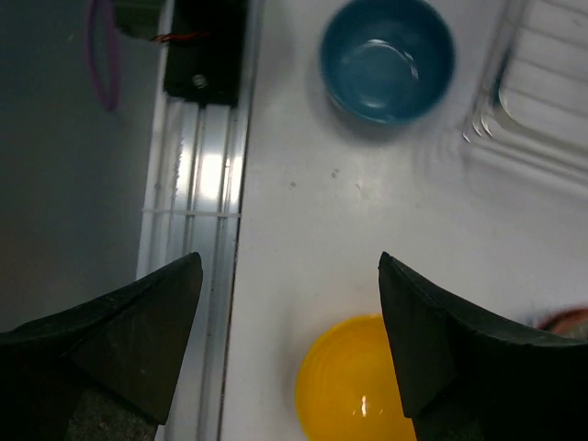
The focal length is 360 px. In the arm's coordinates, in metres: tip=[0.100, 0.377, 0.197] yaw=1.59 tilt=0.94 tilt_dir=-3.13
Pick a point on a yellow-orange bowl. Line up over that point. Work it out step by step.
Yellow-orange bowl: at (347, 397)
Where the gripper would land: (295, 252)
Gap right in the image ≈ 0.047 m
Gap up in the image ≈ -0.125 m
Image right, in the arm's axes = (cos(yaw), sin(yaw)) = (cos(1.59), sin(1.59)) = (-0.019, 1.000)
Image up, in the arm's axes = (-sin(yaw), cos(yaw)) = (-1.000, -0.019)
Move = gap right × image right + gap up × image up = 0.047 × (-0.019, 1.000) + (-0.125) × (-1.000, -0.019) = (0.124, 0.049) m
Goal = tip + move = (0.100, 0.377) + (0.124, 0.049) = (0.224, 0.426) m
Length of the move = √(0.124² + 0.049²) = 0.133 m
Lined up to begin with (within 0.02 m)? 0.133 ≥ 0.02, so no
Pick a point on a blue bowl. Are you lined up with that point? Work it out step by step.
Blue bowl: at (387, 50)
Where the gripper would land: (295, 252)
Gap right in the image ≈ 0.088 m
Gap up in the image ≈ 0.191 m
Image right, in the arm's axes = (cos(yaw), sin(yaw)) = (cos(1.59), sin(1.59)) = (-0.019, 1.000)
Image up, in the arm's axes = (-sin(yaw), cos(yaw)) = (-1.000, -0.019)
Move = gap right × image right + gap up × image up = 0.088 × (-0.019, 1.000) + 0.191 × (-1.000, -0.019) = (-0.193, 0.084) m
Goal = tip + move = (0.100, 0.377) + (-0.193, 0.084) = (-0.093, 0.461) m
Length of the move = √((-0.193)² + 0.084²) = 0.210 m
Lined up (within 0.02 m)? 0.210 ≥ 0.02, so no
